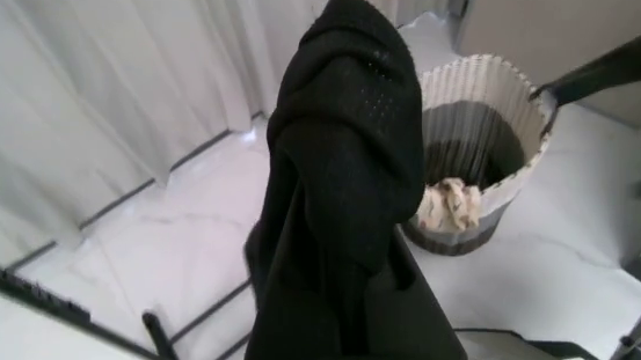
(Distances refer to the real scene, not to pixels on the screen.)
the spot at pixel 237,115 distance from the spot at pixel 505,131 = 38 inches
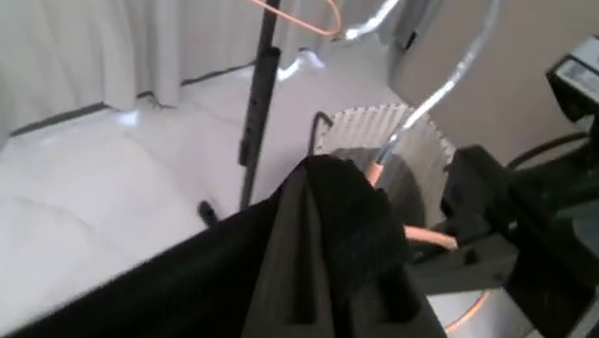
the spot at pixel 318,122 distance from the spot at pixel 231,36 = 32 inches
